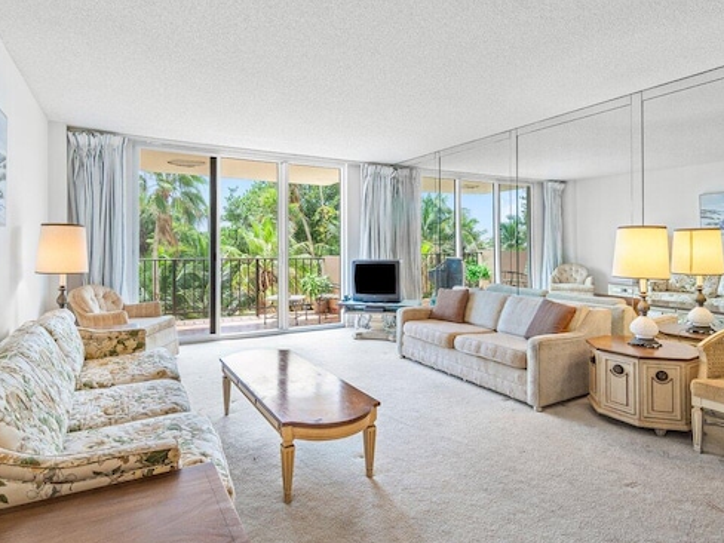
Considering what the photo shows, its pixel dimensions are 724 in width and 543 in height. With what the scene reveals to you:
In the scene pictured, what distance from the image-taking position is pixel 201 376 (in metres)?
4.09

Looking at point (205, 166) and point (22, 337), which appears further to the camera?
point (205, 166)

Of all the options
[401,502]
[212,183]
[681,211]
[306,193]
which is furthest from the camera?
[306,193]

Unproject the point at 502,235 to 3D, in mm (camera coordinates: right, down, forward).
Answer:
(1761, -465, 5594)

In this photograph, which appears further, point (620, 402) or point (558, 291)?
point (558, 291)

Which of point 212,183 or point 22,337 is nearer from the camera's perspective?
point 22,337

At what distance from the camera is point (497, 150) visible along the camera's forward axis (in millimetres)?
5225

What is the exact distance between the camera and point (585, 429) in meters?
2.95

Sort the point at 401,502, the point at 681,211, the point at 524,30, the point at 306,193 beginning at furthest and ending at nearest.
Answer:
1. the point at 306,193
2. the point at 681,211
3. the point at 524,30
4. the point at 401,502

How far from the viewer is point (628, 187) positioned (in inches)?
165

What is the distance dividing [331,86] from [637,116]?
105 inches

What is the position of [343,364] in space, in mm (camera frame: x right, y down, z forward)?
(-201, 957, 4554)

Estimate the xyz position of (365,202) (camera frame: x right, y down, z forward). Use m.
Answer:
(0.04, -1.04, 6.57)

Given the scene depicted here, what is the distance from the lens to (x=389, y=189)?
668cm

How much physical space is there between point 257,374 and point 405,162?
4699 millimetres

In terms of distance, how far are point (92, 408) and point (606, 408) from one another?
3116 mm

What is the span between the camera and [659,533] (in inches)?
73.5

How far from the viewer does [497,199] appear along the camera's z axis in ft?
18.4

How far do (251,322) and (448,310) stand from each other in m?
3.17

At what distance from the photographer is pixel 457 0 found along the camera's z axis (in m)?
2.32

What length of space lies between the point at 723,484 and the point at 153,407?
2826 millimetres

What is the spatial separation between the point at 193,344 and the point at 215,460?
4.10 metres

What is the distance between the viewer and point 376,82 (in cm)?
342
